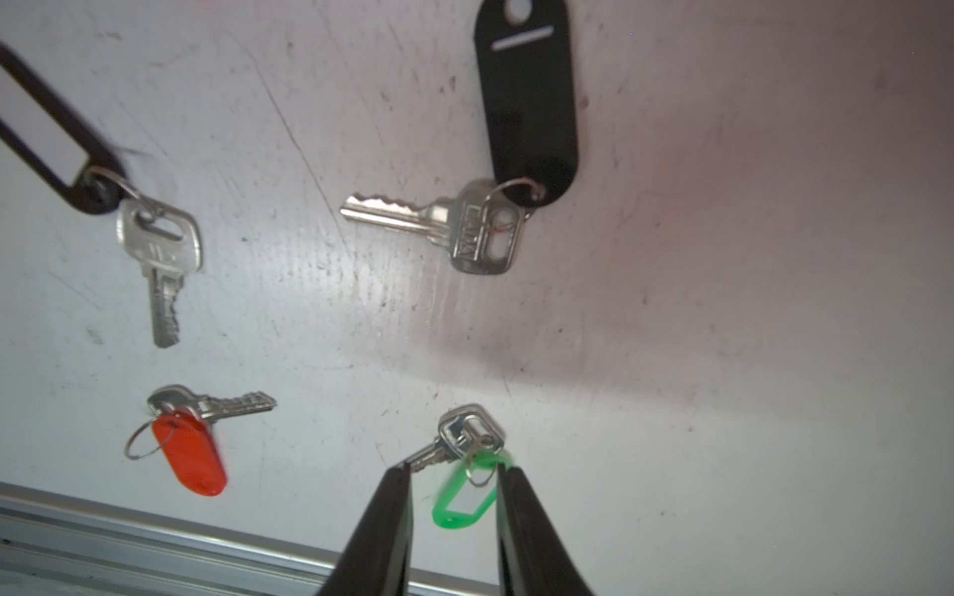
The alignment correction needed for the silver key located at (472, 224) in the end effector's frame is 0.2 cm right and 6.1 cm up.
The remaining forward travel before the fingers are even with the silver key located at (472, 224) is 3.7 cm.
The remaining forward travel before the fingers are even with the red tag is 4.0 cm.
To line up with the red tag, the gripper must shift left.
